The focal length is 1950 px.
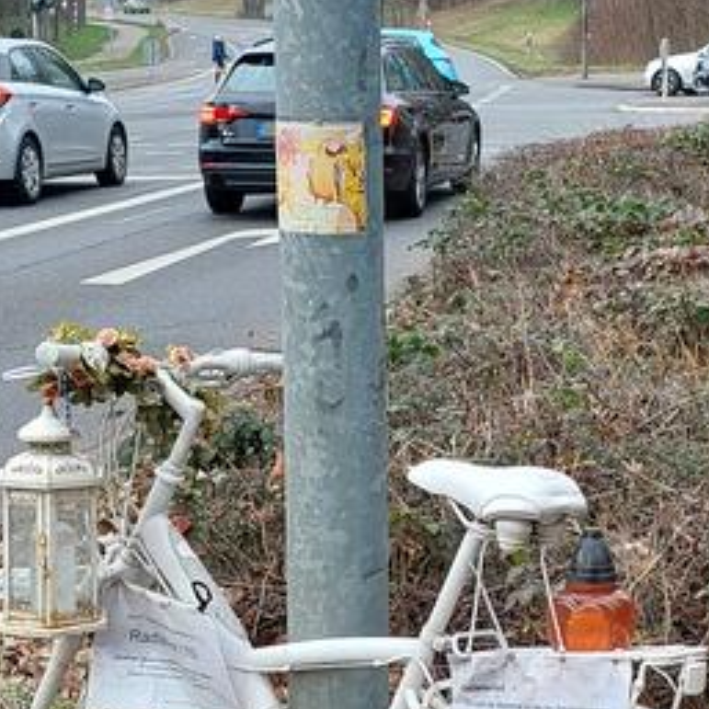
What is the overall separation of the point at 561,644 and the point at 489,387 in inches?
123

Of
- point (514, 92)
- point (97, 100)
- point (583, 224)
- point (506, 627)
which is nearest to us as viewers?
point (506, 627)

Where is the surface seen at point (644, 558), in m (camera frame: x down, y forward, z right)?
(0.48, 4.56, 0.68)

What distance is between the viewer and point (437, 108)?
1927 centimetres

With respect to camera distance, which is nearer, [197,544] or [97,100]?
[197,544]

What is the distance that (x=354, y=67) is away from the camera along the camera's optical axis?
3.31 m

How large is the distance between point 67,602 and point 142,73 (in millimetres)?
65929

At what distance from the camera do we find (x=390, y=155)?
57.5ft

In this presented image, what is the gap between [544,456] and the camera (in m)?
5.42

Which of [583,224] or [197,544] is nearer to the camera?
[197,544]

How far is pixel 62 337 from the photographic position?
3721mm

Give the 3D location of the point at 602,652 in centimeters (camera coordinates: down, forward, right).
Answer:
(45, 295, 38)

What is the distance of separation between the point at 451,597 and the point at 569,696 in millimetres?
259

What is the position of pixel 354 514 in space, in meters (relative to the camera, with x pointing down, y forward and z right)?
(0.28, 3.41, 0.00)

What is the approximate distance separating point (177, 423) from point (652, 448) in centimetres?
186

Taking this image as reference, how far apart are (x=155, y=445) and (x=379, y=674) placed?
0.76 meters

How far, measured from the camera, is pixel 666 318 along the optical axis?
7.09 meters

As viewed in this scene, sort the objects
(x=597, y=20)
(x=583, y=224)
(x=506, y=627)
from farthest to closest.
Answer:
1. (x=597, y=20)
2. (x=583, y=224)
3. (x=506, y=627)

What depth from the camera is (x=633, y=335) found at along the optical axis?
691 cm

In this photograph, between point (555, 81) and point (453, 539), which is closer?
point (453, 539)

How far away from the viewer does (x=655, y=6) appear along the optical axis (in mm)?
62721

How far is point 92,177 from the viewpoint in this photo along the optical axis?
23.5 meters

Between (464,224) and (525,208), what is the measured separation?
0.37 metres
